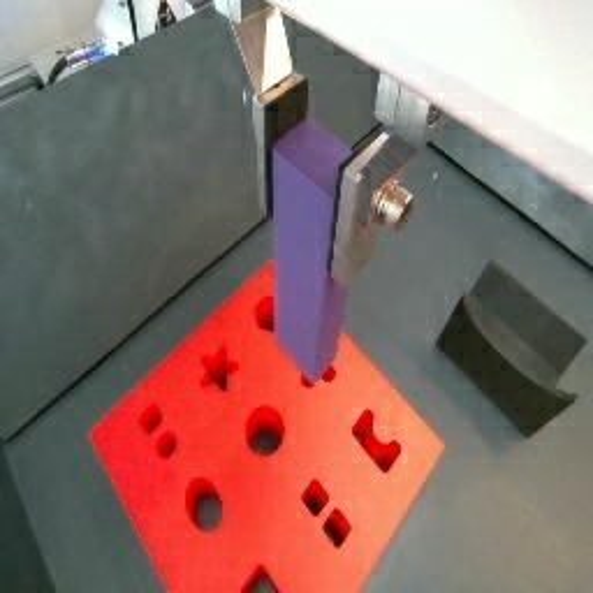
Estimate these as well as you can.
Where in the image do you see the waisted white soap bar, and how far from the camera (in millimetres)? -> This image doesn't seem to have a waisted white soap bar in it.
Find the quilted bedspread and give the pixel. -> I can't see the quilted bedspread here.
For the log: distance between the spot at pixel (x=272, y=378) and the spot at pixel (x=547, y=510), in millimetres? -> 289 mm
